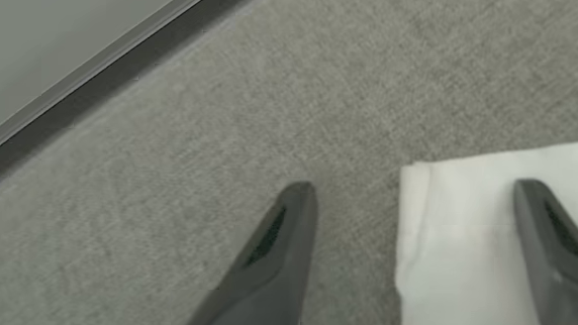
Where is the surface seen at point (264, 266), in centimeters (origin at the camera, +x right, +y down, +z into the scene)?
(-0.4, 1.7, 8.6)

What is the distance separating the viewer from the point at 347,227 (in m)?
0.10

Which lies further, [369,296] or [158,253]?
[158,253]

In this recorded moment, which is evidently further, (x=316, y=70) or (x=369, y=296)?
(x=316, y=70)

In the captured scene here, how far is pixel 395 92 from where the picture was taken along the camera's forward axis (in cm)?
11.0

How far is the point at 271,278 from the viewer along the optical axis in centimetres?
8.3

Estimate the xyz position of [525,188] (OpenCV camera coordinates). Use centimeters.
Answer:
(4.4, 0.5, 8.6)

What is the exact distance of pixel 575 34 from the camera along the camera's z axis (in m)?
0.10

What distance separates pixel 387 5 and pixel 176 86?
2.21 inches

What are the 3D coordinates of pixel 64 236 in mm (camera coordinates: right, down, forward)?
(-51, 17, 134)

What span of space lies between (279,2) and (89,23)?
32.5cm

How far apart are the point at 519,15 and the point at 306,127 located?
0.06 metres

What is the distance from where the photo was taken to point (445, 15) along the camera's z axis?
4.34 inches

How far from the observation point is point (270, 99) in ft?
0.40

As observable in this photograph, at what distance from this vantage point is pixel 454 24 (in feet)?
0.36

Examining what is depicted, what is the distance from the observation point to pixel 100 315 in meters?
0.12

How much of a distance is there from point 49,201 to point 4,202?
0.55 inches

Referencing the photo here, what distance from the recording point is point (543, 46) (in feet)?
0.32

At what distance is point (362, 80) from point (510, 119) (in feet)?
0.12

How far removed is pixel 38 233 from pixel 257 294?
0.08m
